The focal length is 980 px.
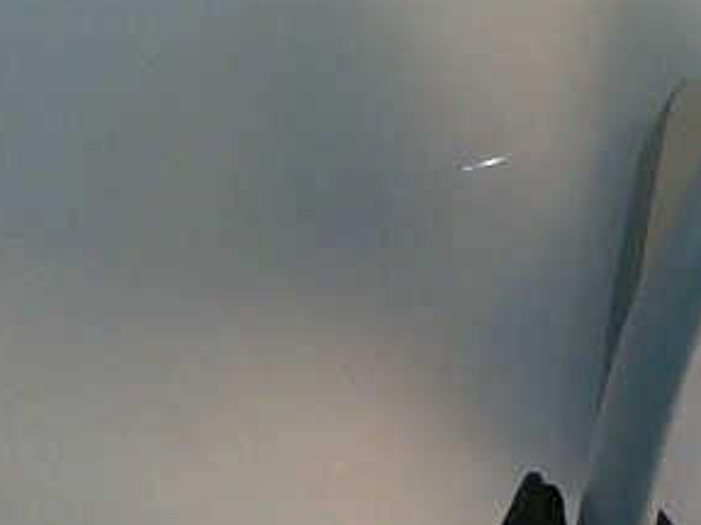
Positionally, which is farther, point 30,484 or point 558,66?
point 558,66

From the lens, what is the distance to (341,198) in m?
0.432

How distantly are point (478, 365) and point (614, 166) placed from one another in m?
0.136

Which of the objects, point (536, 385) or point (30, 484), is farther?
point (536, 385)

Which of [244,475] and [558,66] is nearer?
[244,475]

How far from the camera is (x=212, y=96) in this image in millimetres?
413

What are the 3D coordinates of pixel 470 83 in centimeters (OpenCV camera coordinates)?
(5.9, -8.6, 46.8)

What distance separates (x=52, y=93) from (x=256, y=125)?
0.263ft

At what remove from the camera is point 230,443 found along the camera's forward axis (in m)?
0.398

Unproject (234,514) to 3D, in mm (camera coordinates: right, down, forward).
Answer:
(-45, 101, 395)

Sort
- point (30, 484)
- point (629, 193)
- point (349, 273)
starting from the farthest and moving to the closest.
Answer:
point (629, 193) > point (349, 273) > point (30, 484)

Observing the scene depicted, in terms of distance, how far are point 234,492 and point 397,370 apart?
0.089 meters

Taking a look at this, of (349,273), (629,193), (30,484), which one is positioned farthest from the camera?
(629,193)

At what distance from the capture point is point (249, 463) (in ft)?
1.315

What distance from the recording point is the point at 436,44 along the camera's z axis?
0.462 metres

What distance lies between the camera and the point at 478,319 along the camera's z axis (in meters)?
0.454

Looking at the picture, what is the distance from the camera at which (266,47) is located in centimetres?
42.6

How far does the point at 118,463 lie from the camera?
37.9 cm

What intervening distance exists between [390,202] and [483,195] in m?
0.050

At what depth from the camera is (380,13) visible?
45.2 centimetres

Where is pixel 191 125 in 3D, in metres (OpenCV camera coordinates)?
(-0.063, -0.055, 0.407)

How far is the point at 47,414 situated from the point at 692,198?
324 mm

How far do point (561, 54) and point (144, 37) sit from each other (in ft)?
0.689
